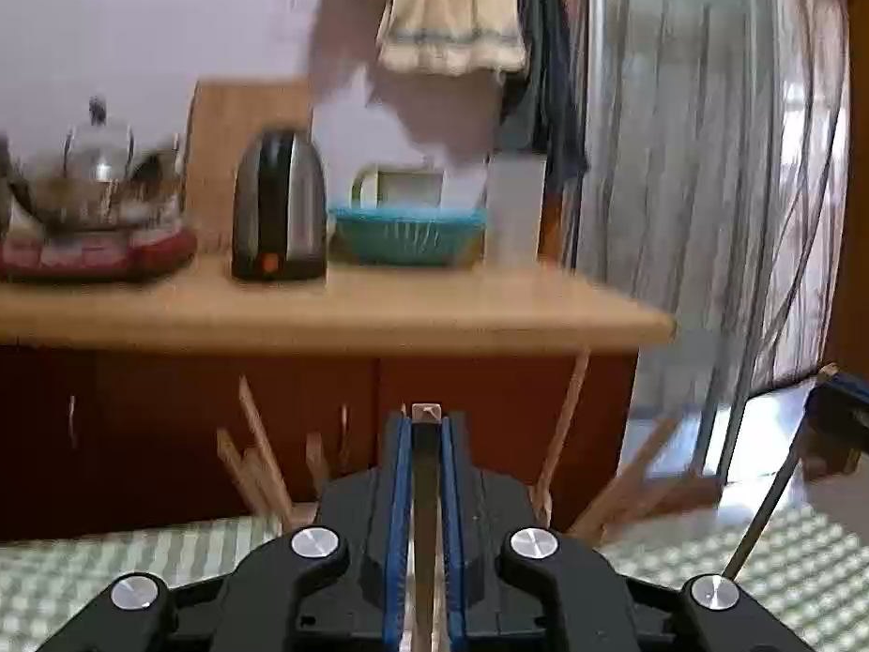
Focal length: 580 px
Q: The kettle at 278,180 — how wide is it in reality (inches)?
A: 5.3 inches
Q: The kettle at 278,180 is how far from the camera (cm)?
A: 77.5 centimeters
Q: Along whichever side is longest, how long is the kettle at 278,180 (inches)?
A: 8.5 inches
